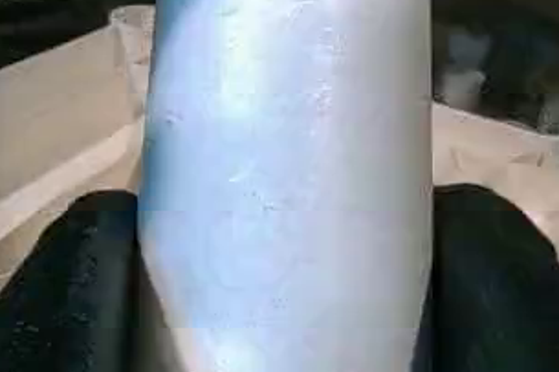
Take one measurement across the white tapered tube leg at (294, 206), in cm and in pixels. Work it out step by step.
Real span ≈ 3.6 cm
Opposite edges: (142, 206), (429, 206)
Span in the image = 429 − 142 = 287 px
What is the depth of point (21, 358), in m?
0.07
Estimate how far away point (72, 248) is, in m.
0.09
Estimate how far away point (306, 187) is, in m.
0.09
